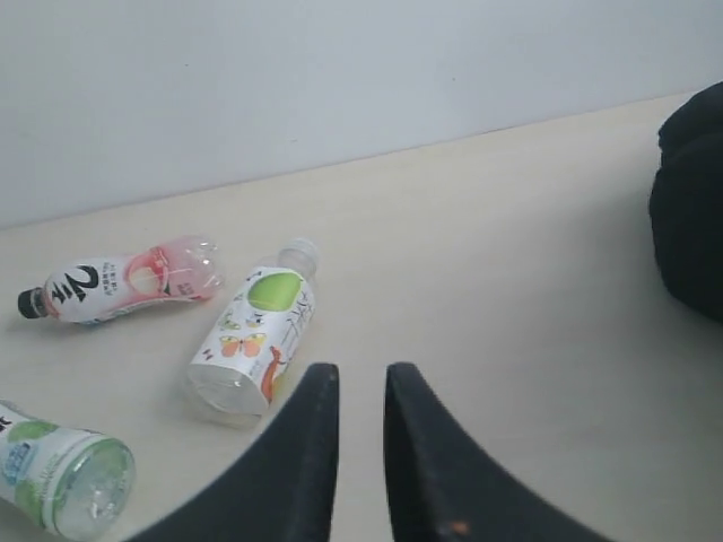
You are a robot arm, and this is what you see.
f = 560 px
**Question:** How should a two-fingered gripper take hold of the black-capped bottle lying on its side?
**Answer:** Gently pinch across its body

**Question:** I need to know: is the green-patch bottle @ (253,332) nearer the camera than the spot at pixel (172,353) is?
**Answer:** yes

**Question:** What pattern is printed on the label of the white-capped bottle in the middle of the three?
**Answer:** It has colourful butterflies and a green patch on a white background.

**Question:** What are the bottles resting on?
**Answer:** A pale, flat tabletop-like surface

